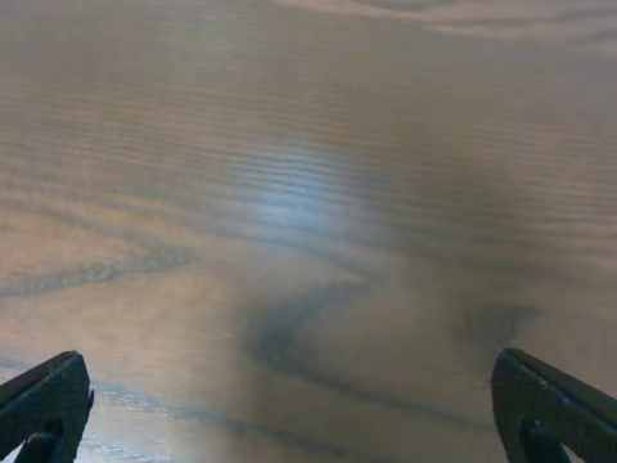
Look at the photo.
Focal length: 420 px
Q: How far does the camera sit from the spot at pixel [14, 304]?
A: The camera is 17.3cm from the spot at pixel [14, 304].
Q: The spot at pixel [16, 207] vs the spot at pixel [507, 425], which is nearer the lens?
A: The spot at pixel [507, 425], I think.
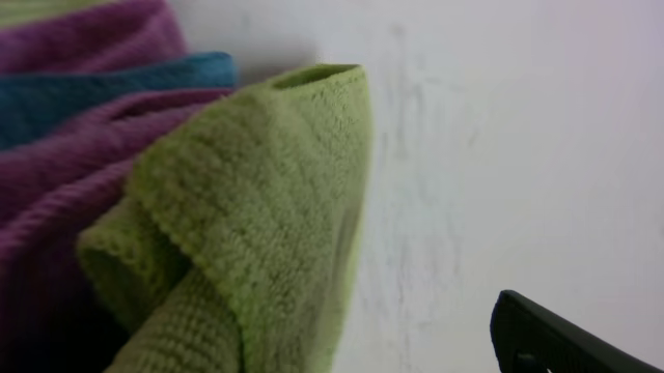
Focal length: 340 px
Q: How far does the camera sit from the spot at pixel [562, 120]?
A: The camera is 18.7cm from the spot at pixel [562, 120].
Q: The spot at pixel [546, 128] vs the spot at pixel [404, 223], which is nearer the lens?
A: The spot at pixel [546, 128], I think.
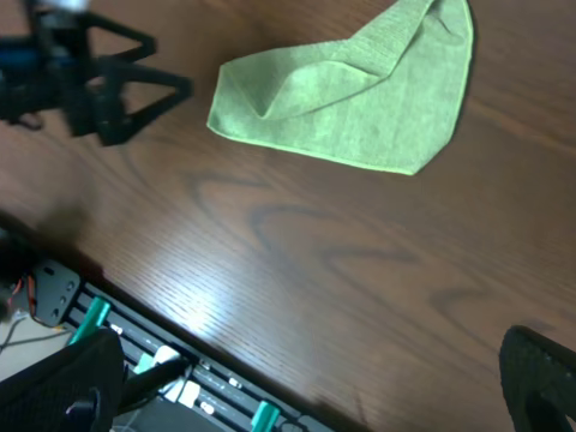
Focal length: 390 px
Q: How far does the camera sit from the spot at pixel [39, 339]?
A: The camera is 49.0cm from the spot at pixel [39, 339].
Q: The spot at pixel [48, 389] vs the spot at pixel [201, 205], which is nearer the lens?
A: The spot at pixel [48, 389], I think.
